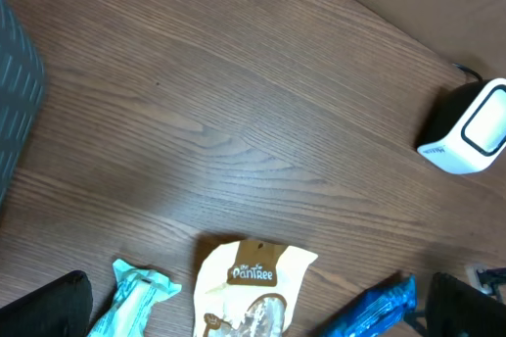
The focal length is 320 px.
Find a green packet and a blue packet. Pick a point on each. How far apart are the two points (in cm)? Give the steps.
Green packet: at (147, 288), depth ~ 34.5 cm
Blue packet: at (368, 318), depth ~ 44.5 cm
Gap in the image plane ~ 28.8 cm
Depth gap = 44.5 - 34.5 = 10.0 cm
Straight-line distance = sqrt(gap in the image plane**2 + depth gap**2) = sqrt(28.8**2 + 10.0**2) = 30.5 cm
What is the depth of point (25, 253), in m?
0.348
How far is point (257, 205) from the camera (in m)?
0.421
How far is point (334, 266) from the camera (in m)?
0.457
